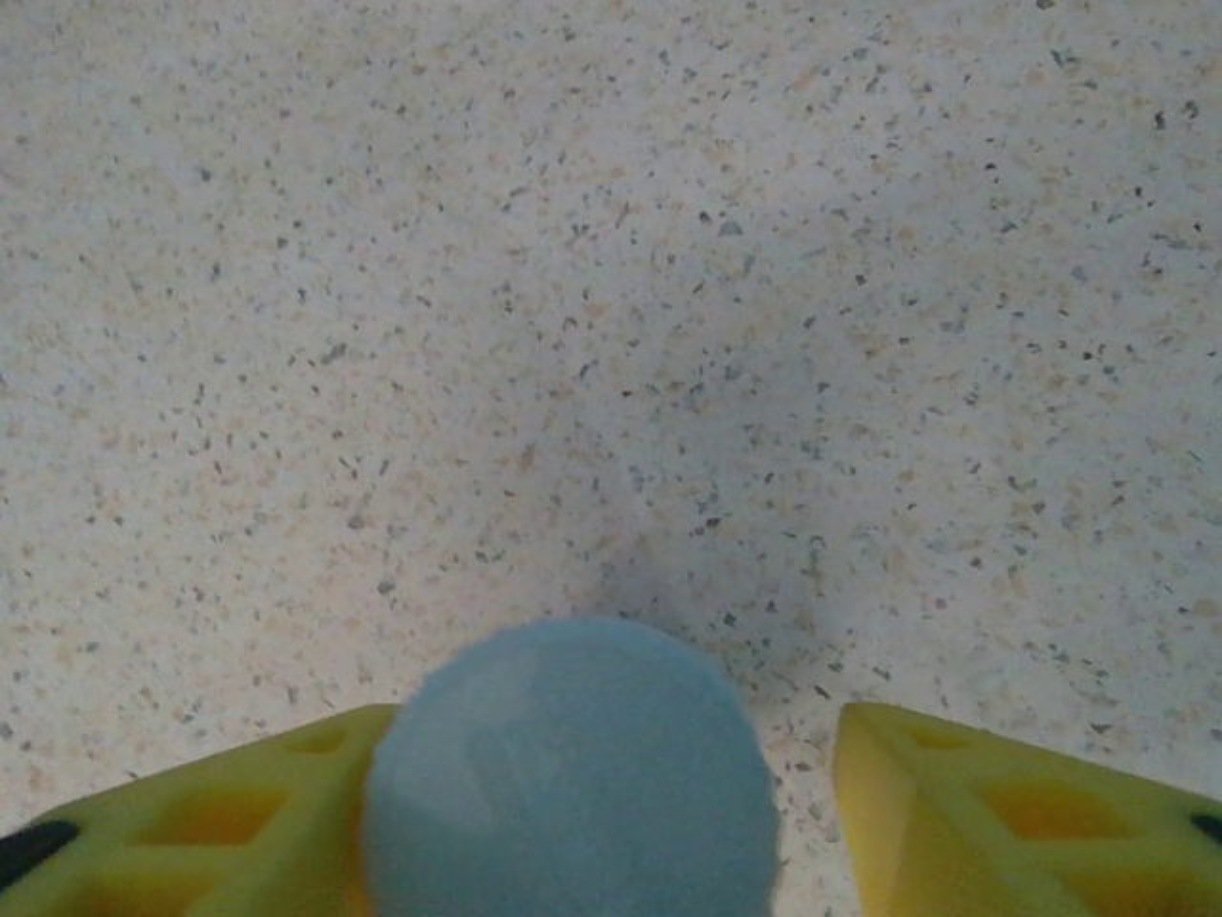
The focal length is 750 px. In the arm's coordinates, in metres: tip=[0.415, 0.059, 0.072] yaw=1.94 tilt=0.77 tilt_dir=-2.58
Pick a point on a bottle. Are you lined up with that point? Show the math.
Bottle: pixel (568, 791)
Spot straight below the gripper: (624, 744)
Error right in the picture ≈ -0.002 m
Error up in the picture ≈ -0.003 m
Picture right, in the arm's axes = (cos(yaw), sin(yaw)) = (cos(1.94), sin(1.94)) = (-0.361, 0.933)
Picture up, in the arm's axes = (-sin(yaw), cos(yaw)) = (-0.933, -0.361)
Move = error right × picture right + error up × picture up = -0.002 × (-0.361, 0.933) + (-0.003) × (-0.933, -0.361) = (0.004, -0.001) m
Goal = tip + move = (0.415, 0.059) + (0.004, -0.001) = (0.419, 0.058) m
Length of the move = √(0.004² + (-0.001)²) = 0.004 m
Lined up (within 0.02 m)? 0.004 < 0.02, so yes
